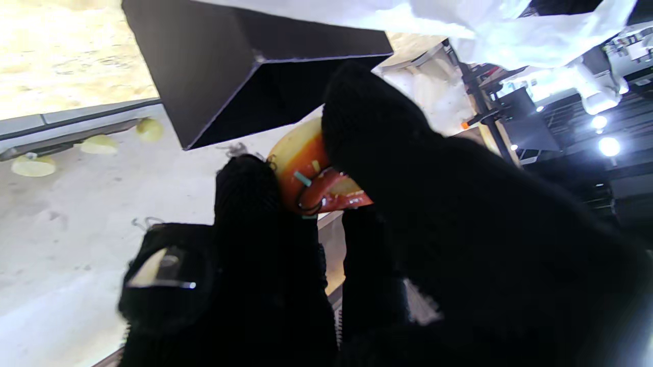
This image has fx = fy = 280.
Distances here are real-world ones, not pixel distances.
Compute the norm of the vector from pixel <76, 243> to pixel <256, 86>. -> The distance is about 31.4 centimeters.
Is it more than 20 centimeters from the camera to pixel <105, 254>? -> yes
depth of pixel <223, 40> -> Around 15.4 centimeters.
So how far away from us is pixel <168, 139> in this picture? -> Estimated at 47.9 centimeters.
So how far away from us is pixel <76, 243> in this picture? -> It's 36.3 centimeters away.
closer to camera: pixel <231, 61> or pixel <340, 250>? -> Pixel <231, 61>, I think.
What distance separates pixel <105, 254> from pixel <223, 40>? -> About 36.1 centimeters apart.
